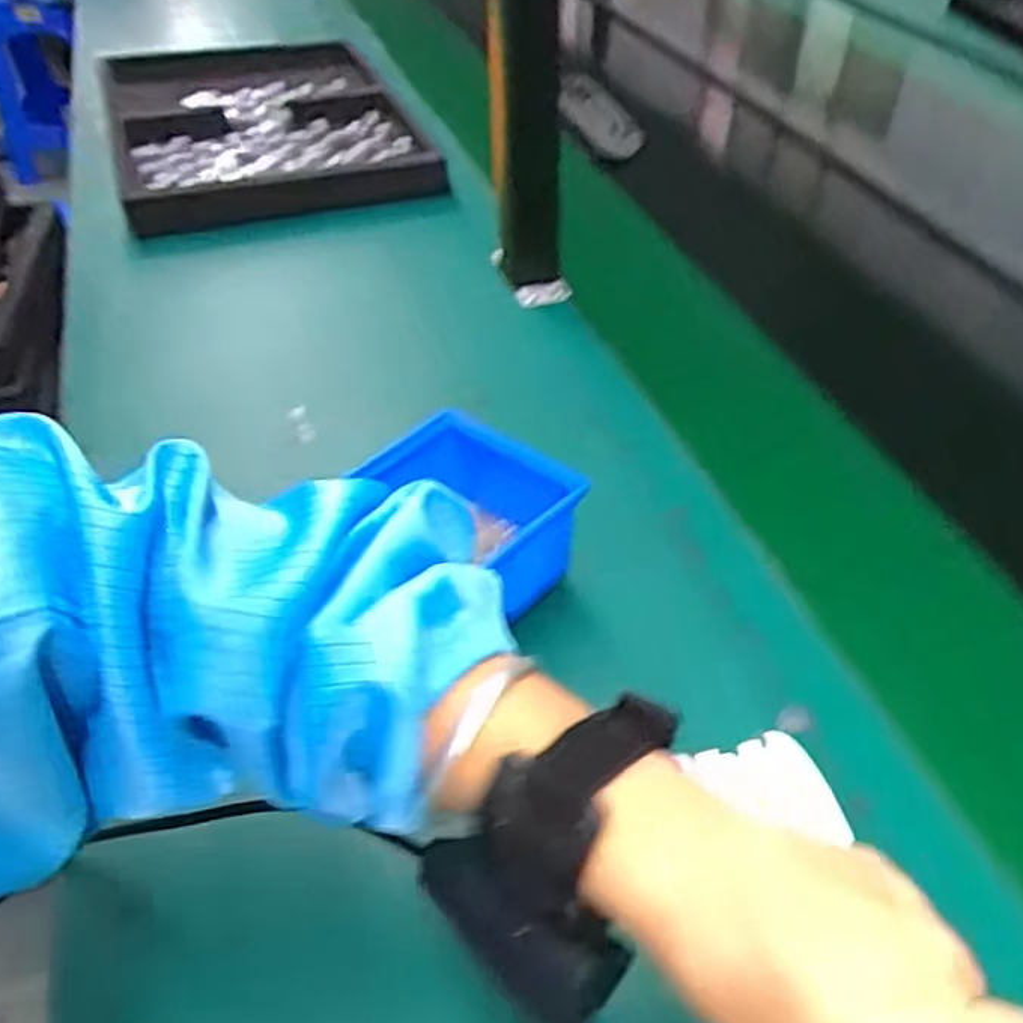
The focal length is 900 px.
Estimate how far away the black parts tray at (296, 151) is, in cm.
97.7
